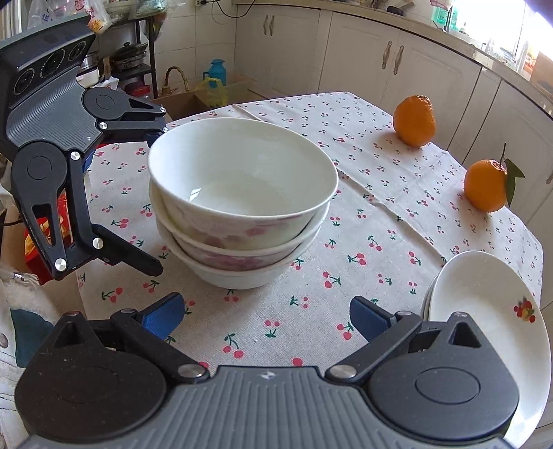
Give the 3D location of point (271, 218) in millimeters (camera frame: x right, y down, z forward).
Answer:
(1, -8, 107)

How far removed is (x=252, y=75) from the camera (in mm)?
1559

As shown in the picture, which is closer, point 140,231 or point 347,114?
point 140,231

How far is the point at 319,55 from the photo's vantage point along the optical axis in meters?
1.076

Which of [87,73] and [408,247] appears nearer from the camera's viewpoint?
[408,247]

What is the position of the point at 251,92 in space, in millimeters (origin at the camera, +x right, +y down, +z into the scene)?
(-122, -1049, 1647)

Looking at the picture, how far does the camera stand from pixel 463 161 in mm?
784

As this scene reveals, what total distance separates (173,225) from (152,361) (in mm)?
78

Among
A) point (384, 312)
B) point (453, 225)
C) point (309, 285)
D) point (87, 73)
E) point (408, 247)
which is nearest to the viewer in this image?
point (384, 312)

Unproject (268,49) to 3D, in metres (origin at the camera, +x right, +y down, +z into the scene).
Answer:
(0.000, -1.189, 1.311)

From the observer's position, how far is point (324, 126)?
374mm

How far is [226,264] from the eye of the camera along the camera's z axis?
5.15 inches

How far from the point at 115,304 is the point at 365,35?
4.215ft

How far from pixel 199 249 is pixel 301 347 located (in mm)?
98

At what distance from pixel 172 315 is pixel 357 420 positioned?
104 mm

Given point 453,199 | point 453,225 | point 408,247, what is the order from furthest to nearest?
point 453,199 > point 453,225 > point 408,247

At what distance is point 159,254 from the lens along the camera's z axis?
19.9 centimetres

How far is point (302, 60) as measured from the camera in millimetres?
1183

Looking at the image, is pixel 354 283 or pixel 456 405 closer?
pixel 456 405

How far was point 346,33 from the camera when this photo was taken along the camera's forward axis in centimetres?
88.6

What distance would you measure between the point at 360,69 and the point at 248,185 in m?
1.161

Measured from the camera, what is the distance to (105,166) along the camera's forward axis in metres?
0.267

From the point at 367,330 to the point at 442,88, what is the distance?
3.520ft
